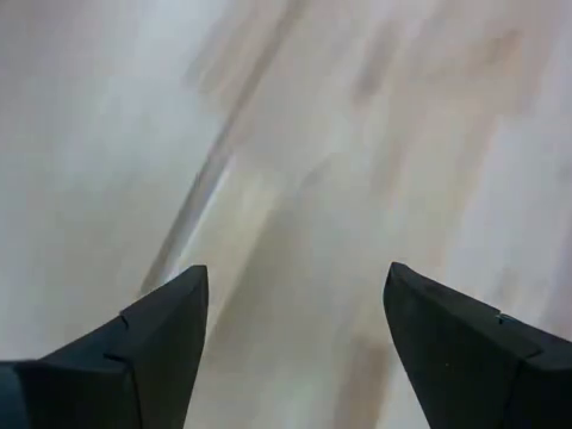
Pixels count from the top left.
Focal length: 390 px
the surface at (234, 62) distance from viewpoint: 14.8cm.
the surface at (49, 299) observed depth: 12.0cm.
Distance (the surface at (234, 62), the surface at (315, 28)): 4.2cm.
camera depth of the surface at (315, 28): 16.5cm.
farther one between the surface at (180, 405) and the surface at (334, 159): The surface at (334, 159).
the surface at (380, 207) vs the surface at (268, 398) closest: The surface at (268, 398).
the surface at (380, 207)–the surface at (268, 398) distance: 9.8cm.
